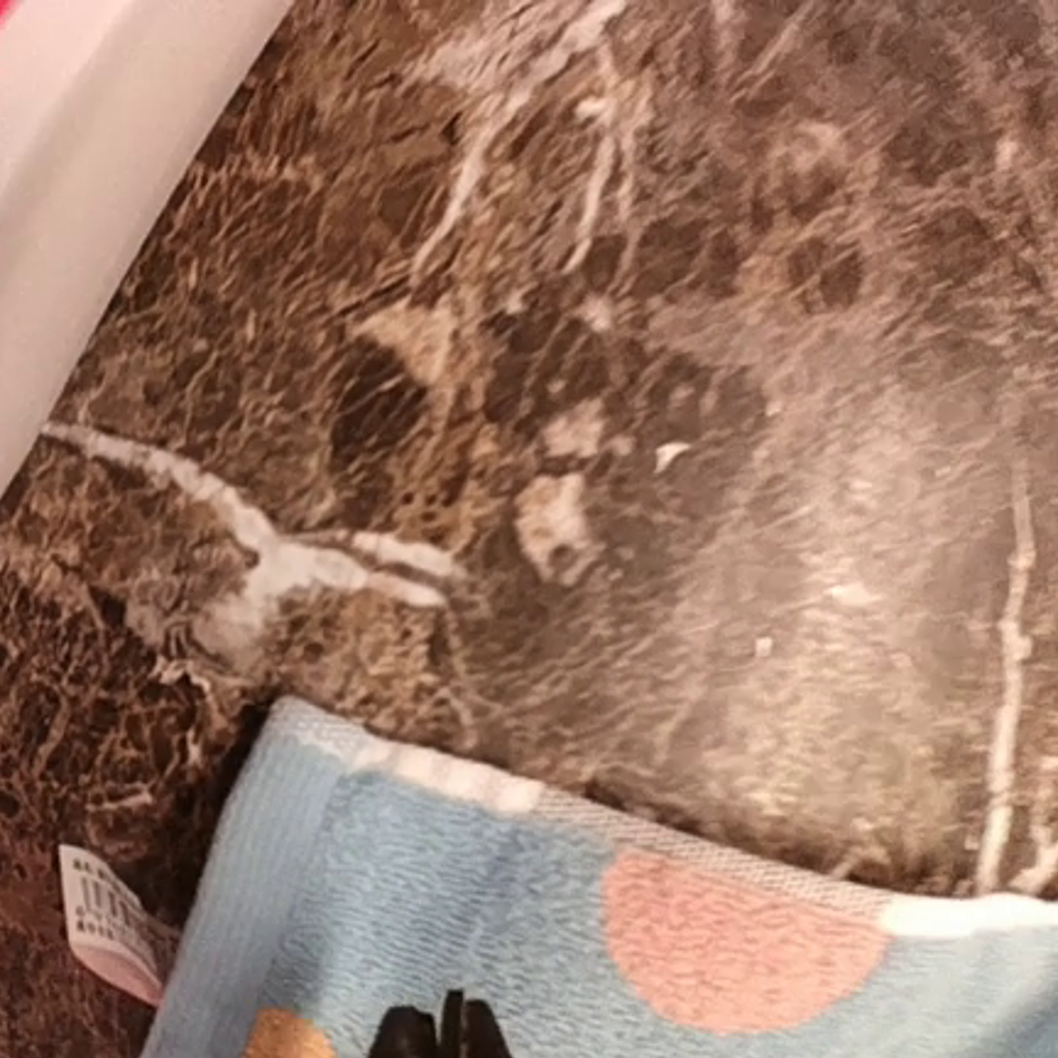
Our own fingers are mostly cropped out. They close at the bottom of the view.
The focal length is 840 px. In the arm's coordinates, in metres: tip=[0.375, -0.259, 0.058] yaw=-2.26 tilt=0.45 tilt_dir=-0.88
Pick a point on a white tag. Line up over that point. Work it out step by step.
White tag: at (111, 926)
Going straight down, the gripper lands at: (422, 953)
Gap right in the image ≈ -0.050 m
Gap up in the image ≈ 0.002 m
Image right, in the arm's axes = (cos(yaw), sin(yaw)) = (cos(-2.26), sin(-2.26)) = (-0.636, -0.772)
Image up, in the arm's axes = (-sin(yaw), cos(yaw)) = (0.772, -0.636)
Move = gap right × image right + gap up × image up = -0.050 × (-0.636, -0.772) + 0.002 × (0.772, -0.636) = (0.033, 0.037) m
Goal = tip + move = (0.375, -0.259) + (0.033, 0.037) = (0.408, -0.222) m
Distance to move = √(0.033² + 0.037²) = 0.050 m
Lined up before the move (within 0.02 m)? 0.050 ≥ 0.02, so no
